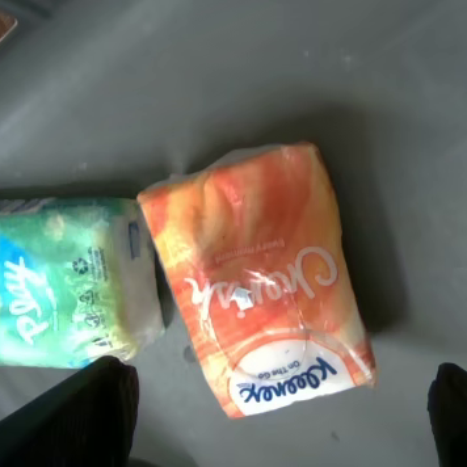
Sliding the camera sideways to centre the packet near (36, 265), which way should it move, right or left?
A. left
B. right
A. left
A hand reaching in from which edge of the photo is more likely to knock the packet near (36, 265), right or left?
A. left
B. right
A. left
